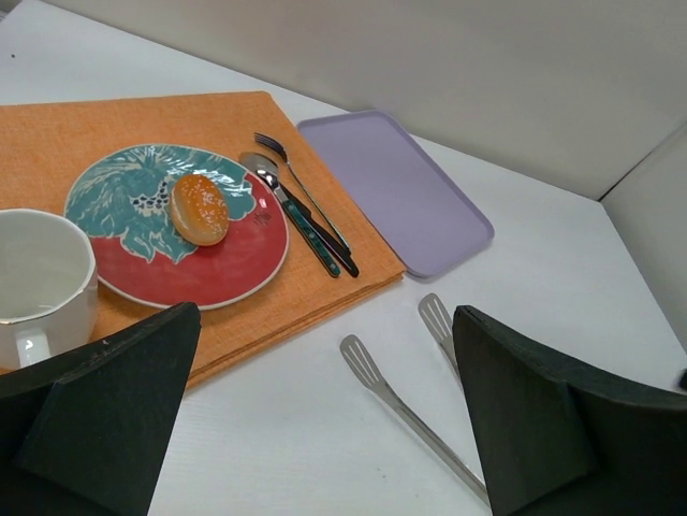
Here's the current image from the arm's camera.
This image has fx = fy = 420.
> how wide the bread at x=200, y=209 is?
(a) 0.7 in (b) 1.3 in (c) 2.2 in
c
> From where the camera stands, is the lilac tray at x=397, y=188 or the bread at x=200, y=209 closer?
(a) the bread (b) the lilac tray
a
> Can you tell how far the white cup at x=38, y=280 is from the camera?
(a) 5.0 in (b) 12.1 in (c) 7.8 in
b
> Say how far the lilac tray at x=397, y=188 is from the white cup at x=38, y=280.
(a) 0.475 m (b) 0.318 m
a
